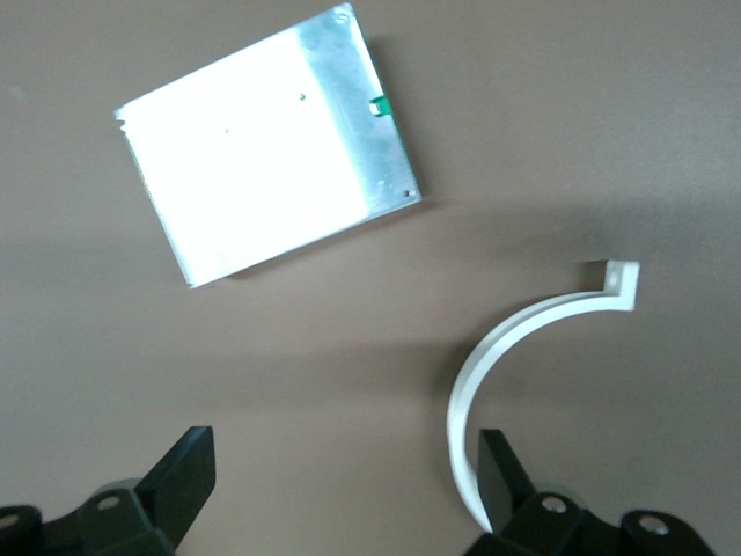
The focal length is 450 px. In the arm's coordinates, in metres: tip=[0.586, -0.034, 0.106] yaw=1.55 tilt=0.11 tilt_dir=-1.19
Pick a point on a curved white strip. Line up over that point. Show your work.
Curved white strip: pixel (621, 277)
Going straight down, the gripper lands at: (375, 360)
Gap right in the image ≈ 0.131 m
Gap up in the image ≈ 0.054 m
Image right, in the arm's axes = (cos(yaw), sin(yaw)) = (cos(1.55), sin(1.55)) = (0.021, 1.000)
Image up, in the arm's axes = (-sin(yaw), cos(yaw)) = (-1.000, 0.021)
Move = gap right * image right + gap up * image up = 0.131 * (0.021, 1.000) + 0.054 * (-1.000, 0.021) = (-0.051, 0.132) m
Target = tip + move = (0.586, -0.034) + (-0.051, 0.132) = (0.535, 0.098) m
Distance to move = sqrt((-0.051)^2 + 0.132^2) = 0.142 m
Already lined up (within 0.02 m)? 0.142 >= 0.02, so no
